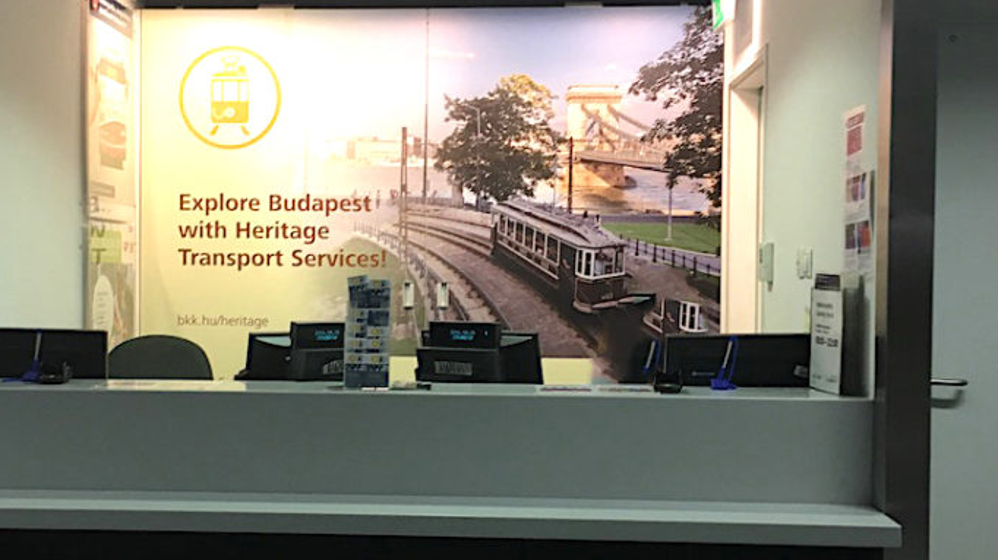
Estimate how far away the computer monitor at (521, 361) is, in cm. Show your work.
Edges: (520, 332), (520, 384)
True size ≈ 18.1 cm
Apparent size = 384 - 332 = 52 px
Focal length ≈ 1050 px
Depth = focal length · true size / apparent size = 1050 · 18.1 / 52 = 365.5 cm
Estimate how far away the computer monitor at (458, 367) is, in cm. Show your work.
Edges: (415, 367), (501, 370)
True size ≈ 27.8 cm
Apparent size = √((501 - 415)² + (370 - 367)²) = 86 px
Depth = focal length · true size / apparent size = 1050 · 27.8 / 86 = 339.4 cm
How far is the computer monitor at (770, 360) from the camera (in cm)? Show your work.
Edges: (729, 357), (809, 357)
True size ≈ 24.6 cm
Apparent size = 809 - 729 = 80 px
Depth = focal length · true size / apparent size = 1050 · 24.6 / 80 = 322.9 cm
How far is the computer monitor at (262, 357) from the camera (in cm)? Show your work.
Edges: (234, 376), (288, 376)
True size ≈ 18.8 cm
Apparent size = 288 - 234 = 54 px
Depth = focal length · true size / apparent size = 1050 · 18.8 / 54 = 365.6 cm
